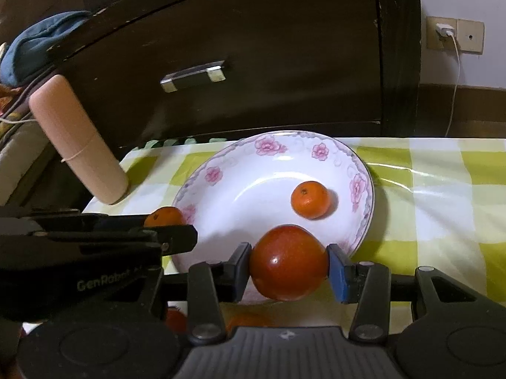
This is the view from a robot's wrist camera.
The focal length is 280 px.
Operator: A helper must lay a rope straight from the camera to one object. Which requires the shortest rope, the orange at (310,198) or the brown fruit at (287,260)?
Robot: the brown fruit
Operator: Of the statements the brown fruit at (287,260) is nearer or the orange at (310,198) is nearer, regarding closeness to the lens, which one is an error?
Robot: the orange is nearer
